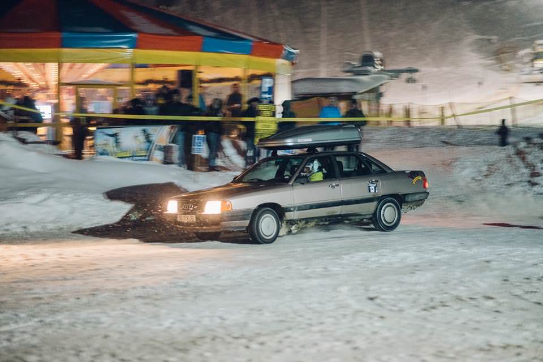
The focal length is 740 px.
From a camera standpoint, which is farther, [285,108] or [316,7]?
[316,7]

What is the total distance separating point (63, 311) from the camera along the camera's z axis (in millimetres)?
5914

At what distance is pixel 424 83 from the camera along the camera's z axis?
6091 centimetres

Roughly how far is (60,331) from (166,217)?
5272 mm

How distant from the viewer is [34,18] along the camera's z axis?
62.3ft

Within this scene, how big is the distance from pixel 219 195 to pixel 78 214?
3.65 metres

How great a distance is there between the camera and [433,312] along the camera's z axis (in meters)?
5.79

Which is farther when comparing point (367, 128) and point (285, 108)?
point (367, 128)

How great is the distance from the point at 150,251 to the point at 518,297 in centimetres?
480

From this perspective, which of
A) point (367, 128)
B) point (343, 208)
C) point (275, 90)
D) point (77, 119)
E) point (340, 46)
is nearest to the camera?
point (343, 208)

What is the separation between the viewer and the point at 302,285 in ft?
22.5

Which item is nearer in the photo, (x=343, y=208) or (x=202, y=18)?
(x=343, y=208)

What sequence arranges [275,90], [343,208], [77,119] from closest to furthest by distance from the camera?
[343,208] → [77,119] → [275,90]

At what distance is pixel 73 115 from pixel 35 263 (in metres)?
7.58

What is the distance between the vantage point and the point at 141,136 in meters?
16.3

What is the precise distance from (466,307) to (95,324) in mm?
2911

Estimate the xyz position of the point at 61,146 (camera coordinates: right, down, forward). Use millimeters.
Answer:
(-5086, -828, 17906)

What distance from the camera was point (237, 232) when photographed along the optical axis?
456 inches

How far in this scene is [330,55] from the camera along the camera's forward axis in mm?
66250

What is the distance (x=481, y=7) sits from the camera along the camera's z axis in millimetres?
74000

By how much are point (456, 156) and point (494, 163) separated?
2.84m

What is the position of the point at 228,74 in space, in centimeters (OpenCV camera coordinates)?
(-123, -307, 2133)

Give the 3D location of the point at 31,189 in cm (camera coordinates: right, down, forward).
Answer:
(-426, 16, 1316)
